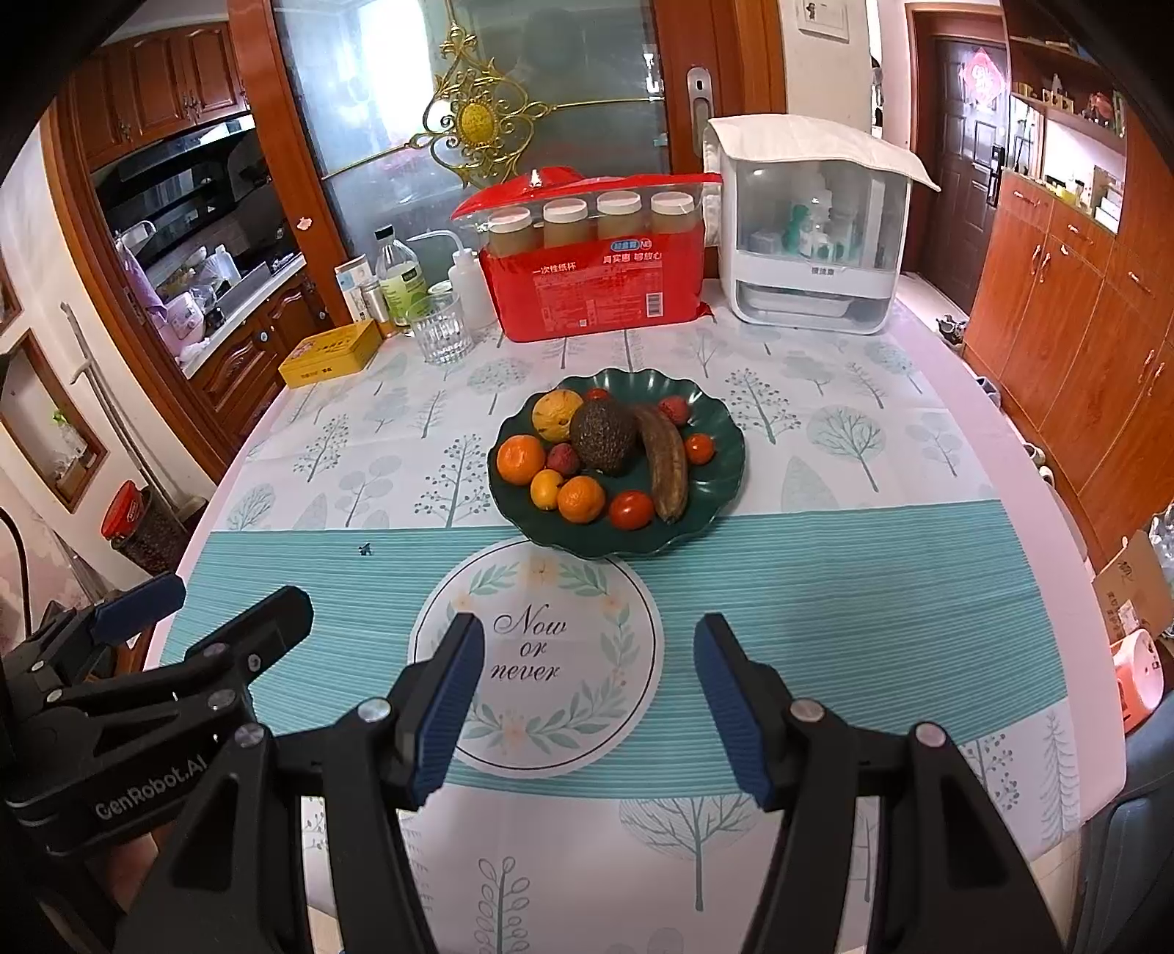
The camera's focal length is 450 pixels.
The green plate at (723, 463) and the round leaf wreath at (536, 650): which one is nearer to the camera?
It looks like the round leaf wreath is nearer.
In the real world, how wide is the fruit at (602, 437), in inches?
Something like 2.5 inches.
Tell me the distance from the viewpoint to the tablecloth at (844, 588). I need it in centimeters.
Somewhere near 32.0 centimeters.
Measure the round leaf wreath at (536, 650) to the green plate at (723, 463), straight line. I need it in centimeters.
Roughly 23.2 centimeters.
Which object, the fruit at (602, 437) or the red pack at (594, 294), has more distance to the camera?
The red pack is the more distant one.
